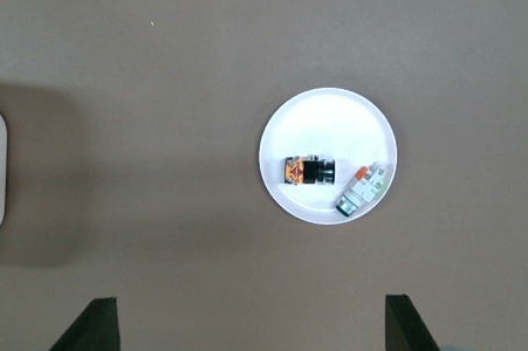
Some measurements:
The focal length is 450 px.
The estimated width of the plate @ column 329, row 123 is 0.185 meters.
